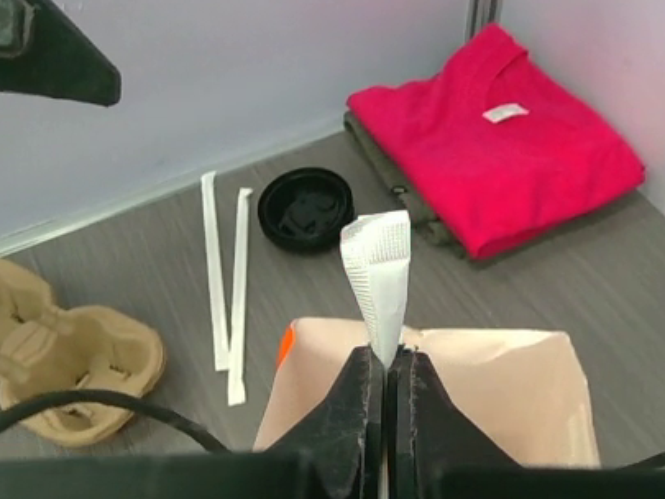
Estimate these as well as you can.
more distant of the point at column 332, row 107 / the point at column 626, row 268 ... point at column 332, row 107
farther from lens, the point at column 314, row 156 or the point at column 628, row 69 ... point at column 314, row 156
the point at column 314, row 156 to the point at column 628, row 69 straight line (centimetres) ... 32
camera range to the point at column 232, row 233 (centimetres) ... 63
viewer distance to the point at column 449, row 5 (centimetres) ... 74
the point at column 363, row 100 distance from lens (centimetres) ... 67
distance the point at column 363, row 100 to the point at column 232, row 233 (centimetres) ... 19
